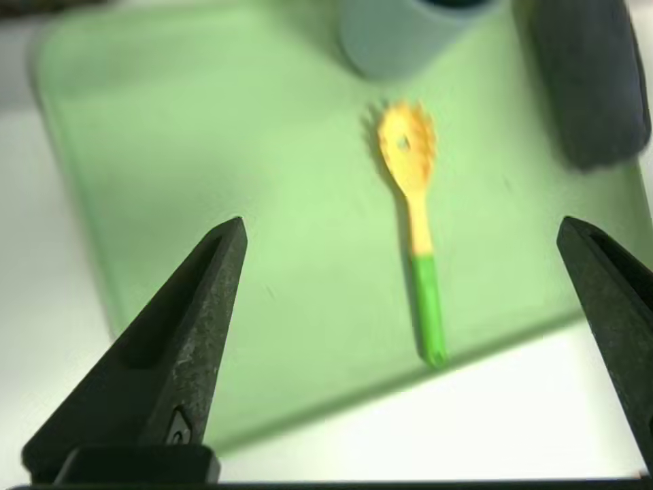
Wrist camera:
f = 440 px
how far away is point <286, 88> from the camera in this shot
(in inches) 11.2in or so.
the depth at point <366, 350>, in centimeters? About 29.4cm.
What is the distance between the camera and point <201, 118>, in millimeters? Looks like 276mm.
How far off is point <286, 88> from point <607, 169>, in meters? I'd say 0.250m.
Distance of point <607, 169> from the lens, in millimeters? Estimated at 322mm.
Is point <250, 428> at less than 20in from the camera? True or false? True.
